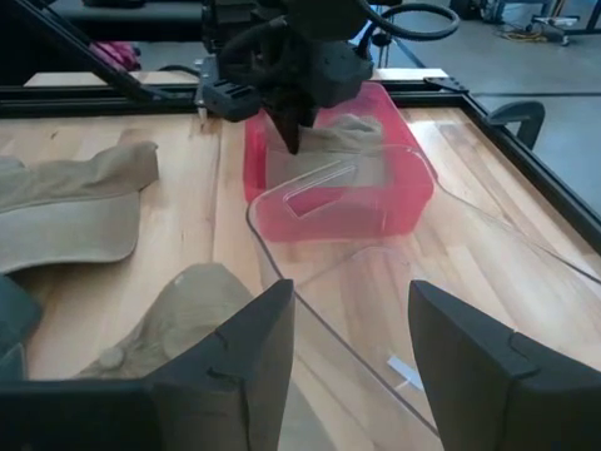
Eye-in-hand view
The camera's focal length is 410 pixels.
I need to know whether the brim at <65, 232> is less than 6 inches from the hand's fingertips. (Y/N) N.
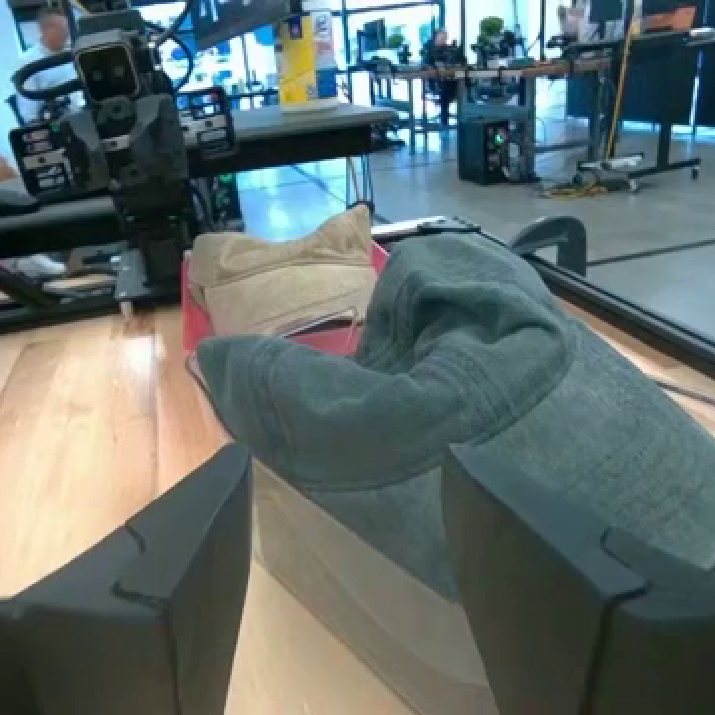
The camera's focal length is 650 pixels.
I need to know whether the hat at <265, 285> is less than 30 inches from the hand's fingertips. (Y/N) Y.
